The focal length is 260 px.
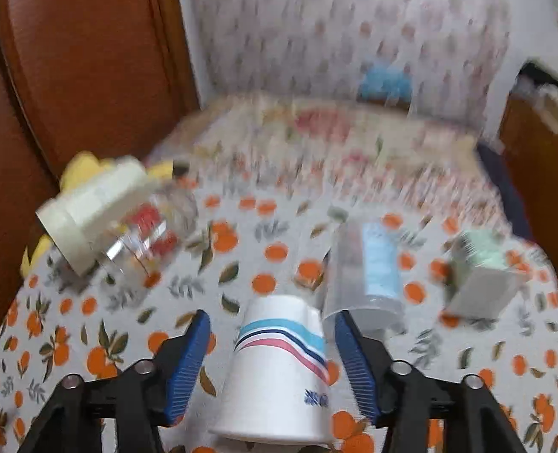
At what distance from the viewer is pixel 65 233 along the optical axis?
0.194 meters

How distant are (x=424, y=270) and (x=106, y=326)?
12.06 inches

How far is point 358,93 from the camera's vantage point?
67.91 inches

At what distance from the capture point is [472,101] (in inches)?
54.32

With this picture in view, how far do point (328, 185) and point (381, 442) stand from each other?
2.248 feet

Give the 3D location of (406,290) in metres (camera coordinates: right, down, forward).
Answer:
(0.112, 0.054, 0.207)

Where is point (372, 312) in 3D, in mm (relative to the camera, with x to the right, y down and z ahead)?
(58, 52, 148)

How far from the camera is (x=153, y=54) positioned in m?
0.886

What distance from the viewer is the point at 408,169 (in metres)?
0.797

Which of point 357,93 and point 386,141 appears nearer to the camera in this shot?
point 386,141

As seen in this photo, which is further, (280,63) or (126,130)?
(280,63)

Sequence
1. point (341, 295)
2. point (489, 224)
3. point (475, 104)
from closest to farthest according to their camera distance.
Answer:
point (341, 295), point (489, 224), point (475, 104)

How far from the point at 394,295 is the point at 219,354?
13.4cm

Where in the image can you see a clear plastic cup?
(367,283)

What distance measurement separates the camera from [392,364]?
0.246 ft

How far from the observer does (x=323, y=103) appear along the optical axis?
1.232m

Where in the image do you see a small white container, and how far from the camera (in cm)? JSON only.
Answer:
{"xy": [482, 275], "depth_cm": 15.2}

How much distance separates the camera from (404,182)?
752 mm

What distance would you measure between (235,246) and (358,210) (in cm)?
13.6
